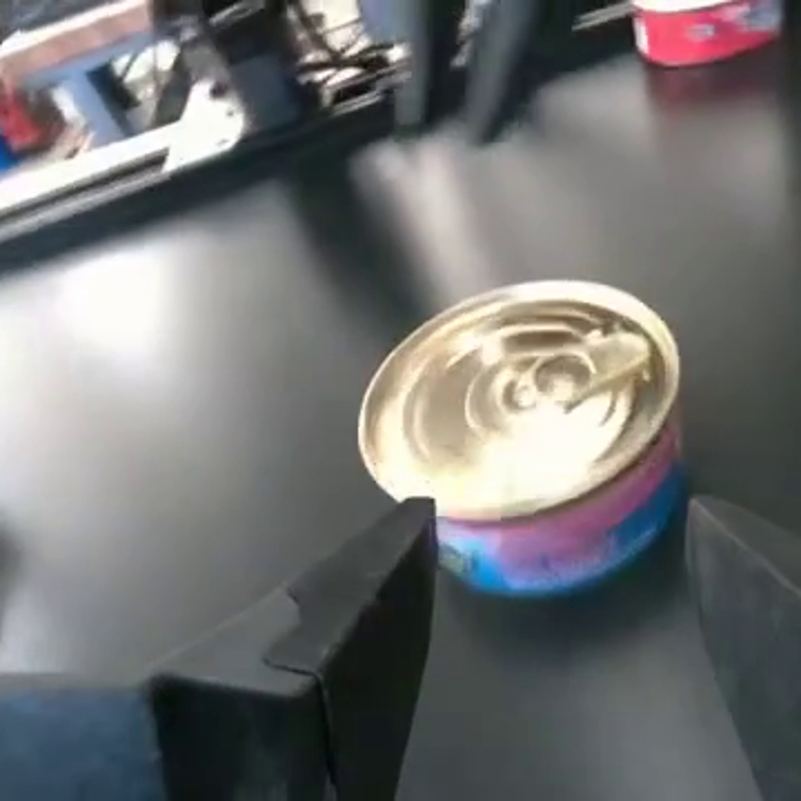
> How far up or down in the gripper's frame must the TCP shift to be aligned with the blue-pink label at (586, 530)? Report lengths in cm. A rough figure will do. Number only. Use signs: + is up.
-3
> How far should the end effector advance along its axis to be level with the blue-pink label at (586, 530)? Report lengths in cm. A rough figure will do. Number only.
5
